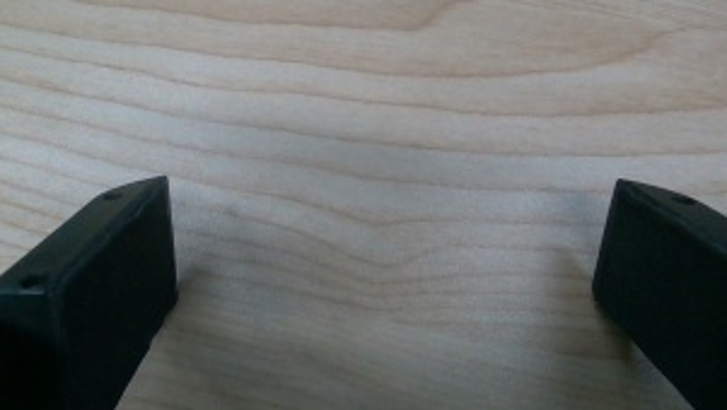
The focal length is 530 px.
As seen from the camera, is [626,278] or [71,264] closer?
[71,264]

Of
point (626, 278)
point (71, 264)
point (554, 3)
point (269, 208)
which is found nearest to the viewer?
point (71, 264)

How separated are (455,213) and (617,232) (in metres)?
0.03

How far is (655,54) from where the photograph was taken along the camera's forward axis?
0.430ft

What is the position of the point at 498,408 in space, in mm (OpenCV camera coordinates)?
(23, 36, 95)

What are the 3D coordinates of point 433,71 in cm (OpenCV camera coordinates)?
(1.7, -3.2, 12.6)

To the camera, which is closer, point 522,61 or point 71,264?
point 71,264

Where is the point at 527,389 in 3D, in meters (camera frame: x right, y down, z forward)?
(0.029, 0.033, 0.096)

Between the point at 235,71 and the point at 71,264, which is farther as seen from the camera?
the point at 235,71

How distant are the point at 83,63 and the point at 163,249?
0.07m

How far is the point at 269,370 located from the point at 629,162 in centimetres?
8.7

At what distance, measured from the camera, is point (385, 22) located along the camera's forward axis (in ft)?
0.43

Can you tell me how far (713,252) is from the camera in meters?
0.07

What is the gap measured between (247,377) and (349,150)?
2.01 inches

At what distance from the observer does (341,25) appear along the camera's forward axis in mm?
131

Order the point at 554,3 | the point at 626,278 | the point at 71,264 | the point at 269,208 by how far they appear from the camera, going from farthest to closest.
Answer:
the point at 554,3
the point at 269,208
the point at 626,278
the point at 71,264

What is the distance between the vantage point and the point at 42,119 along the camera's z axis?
0.12 metres

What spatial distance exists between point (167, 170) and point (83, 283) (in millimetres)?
54

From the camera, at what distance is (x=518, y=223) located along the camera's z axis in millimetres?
110

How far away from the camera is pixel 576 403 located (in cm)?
9.5

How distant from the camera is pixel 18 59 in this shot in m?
0.12

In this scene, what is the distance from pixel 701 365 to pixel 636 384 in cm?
2.6

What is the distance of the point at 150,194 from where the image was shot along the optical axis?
0.261ft
